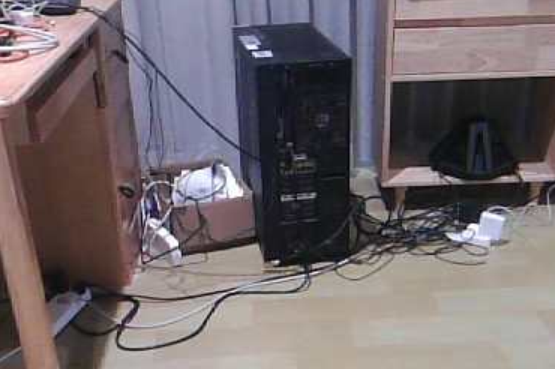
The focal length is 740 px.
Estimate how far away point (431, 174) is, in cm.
245.8
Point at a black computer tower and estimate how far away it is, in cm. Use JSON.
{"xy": [294, 74], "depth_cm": 188.5}
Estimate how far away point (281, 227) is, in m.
2.092
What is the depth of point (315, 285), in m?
2.050
